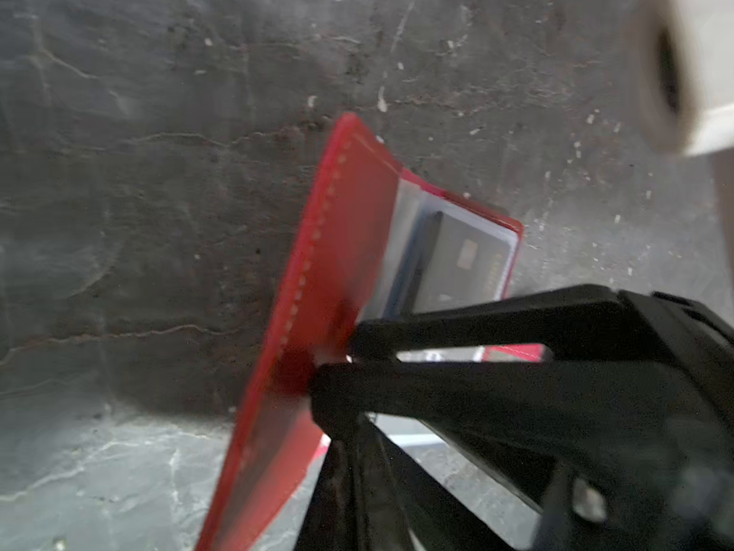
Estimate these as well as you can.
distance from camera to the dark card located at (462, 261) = 167 mm
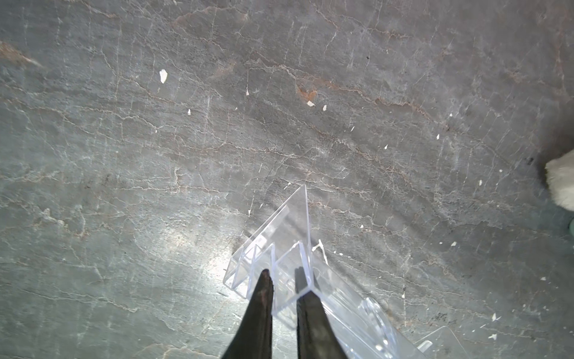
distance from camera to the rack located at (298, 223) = 200 mm
